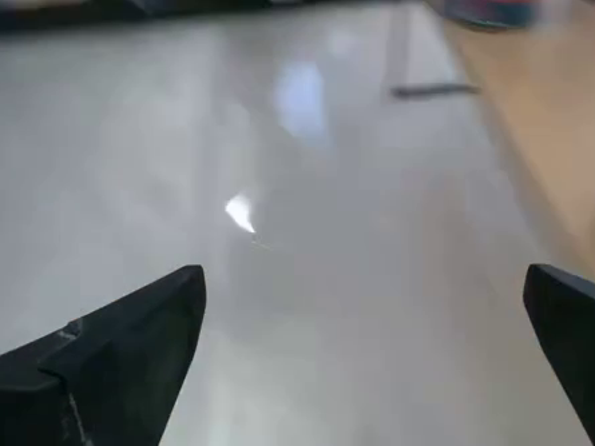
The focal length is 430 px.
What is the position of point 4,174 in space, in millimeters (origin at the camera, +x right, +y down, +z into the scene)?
(-290, -49, 457)

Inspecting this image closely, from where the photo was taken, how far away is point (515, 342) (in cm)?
31.7

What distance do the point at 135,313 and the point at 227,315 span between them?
10.89 inches

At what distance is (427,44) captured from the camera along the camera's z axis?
1.731ft

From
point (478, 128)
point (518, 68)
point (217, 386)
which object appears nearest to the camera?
point (518, 68)

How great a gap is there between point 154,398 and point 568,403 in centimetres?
31.4

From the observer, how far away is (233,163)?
0.439m

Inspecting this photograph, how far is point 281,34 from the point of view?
1.845 feet

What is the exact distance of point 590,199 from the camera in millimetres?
206

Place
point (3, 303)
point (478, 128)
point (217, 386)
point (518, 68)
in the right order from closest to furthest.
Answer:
point (518, 68)
point (217, 386)
point (3, 303)
point (478, 128)

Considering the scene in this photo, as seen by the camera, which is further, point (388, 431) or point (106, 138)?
point (106, 138)

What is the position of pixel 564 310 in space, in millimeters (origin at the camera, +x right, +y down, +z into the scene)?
(57, 19, 88)

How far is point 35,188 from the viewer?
1.450 feet

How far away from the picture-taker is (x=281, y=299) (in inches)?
13.92

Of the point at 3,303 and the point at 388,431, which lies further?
the point at 3,303

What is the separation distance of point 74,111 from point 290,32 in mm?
275

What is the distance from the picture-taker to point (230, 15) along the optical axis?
59.7 cm

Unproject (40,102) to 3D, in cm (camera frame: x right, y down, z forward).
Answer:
(-29.2, -13.8, 52.0)

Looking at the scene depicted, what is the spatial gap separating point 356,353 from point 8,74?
1.758 feet

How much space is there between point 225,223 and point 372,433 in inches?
8.33

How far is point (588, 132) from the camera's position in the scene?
0.762 ft

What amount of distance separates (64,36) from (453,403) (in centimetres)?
63.2

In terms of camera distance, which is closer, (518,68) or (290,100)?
(518,68)
